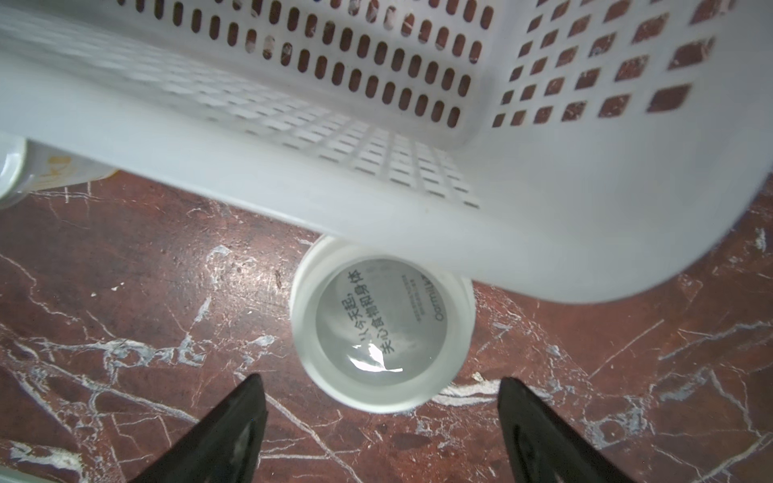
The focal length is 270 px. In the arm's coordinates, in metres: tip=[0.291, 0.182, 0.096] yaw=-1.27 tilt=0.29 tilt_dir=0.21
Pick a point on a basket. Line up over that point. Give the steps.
Basket: pixel (538, 146)
Where the gripper would land: (380, 362)
Offset right in the image ≈ 0.062 m
Offset up in the image ≈ 0.081 m
Image right, in the arm's axes = (cos(yaw), sin(yaw)) = (cos(-1.27), sin(-1.27)) = (0.296, -0.955)
Image up, in the arm's axes = (-sin(yaw), cos(yaw)) = (0.955, 0.296)
Move = offset right × image right + offset up × image up = 0.062 × (0.296, -0.955) + 0.081 × (0.955, 0.296) = (0.096, -0.035) m
Goal = tip + move = (0.291, 0.182) + (0.096, -0.035) = (0.387, 0.147) m
Length of the move = √(0.096² + (-0.035)²) = 0.102 m
Lined up already (within 0.02 m)? 0.102 ≥ 0.02, so no
